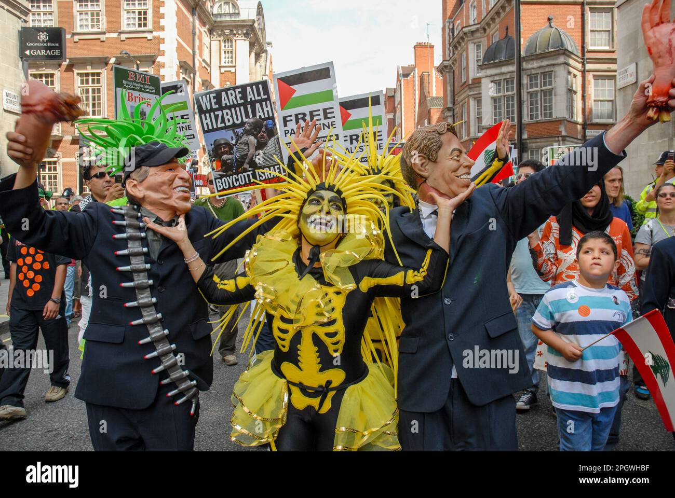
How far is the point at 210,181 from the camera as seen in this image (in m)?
7.53

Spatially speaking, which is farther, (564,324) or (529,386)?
(564,324)

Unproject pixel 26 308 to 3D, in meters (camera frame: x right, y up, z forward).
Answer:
(-2.97, -0.57, 5.02)

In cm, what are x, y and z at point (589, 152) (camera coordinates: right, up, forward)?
(102, 39, 212)

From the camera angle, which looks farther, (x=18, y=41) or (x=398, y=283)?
(x=18, y=41)

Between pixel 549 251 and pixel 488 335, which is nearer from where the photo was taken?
pixel 488 335

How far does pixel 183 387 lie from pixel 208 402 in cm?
259

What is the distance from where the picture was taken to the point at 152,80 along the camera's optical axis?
314 inches

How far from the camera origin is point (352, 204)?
2.68 meters

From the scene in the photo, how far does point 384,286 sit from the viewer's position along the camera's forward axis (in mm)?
2398

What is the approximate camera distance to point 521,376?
2.32 meters

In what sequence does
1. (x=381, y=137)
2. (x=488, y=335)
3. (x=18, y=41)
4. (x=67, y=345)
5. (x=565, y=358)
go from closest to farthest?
(x=488, y=335)
(x=565, y=358)
(x=67, y=345)
(x=381, y=137)
(x=18, y=41)

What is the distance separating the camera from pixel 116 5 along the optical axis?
29078mm

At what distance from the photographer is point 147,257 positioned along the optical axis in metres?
2.59

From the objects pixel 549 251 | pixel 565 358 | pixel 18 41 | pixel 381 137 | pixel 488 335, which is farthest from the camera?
pixel 18 41

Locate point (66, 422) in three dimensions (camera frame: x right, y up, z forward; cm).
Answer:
(-237, -152, 461)

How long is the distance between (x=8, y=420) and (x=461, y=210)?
439 cm

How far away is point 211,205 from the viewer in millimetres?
6602

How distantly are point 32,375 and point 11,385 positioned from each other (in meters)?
1.45

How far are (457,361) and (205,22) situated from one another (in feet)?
123

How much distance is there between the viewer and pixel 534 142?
1085 inches

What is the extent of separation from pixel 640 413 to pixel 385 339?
3.04 metres

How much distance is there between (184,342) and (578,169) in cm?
197
